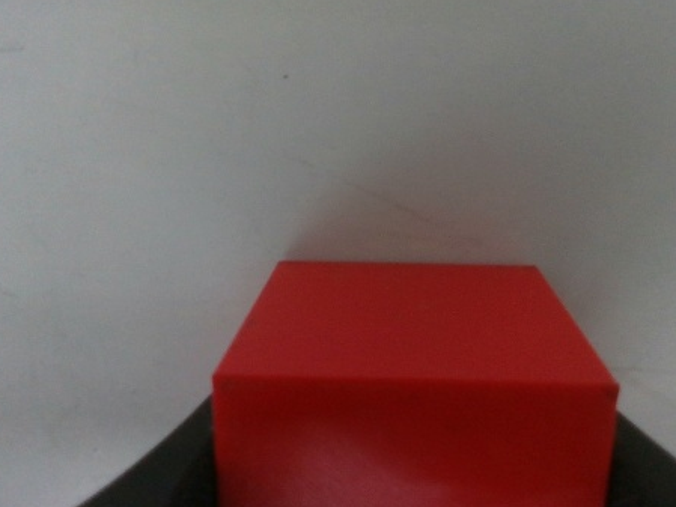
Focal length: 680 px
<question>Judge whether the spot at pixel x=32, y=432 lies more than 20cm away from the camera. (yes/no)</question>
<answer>no</answer>
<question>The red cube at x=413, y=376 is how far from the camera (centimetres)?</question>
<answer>That's 8.8cm.</answer>
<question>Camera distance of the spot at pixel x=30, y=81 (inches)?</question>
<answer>It's about 4.9in away.</answer>
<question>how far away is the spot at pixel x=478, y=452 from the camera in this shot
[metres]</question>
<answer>0.089m or so.</answer>
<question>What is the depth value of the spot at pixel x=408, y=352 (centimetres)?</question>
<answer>It's about 9.4cm away.</answer>
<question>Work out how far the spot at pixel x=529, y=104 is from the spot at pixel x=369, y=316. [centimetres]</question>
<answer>5.1cm or so.</answer>
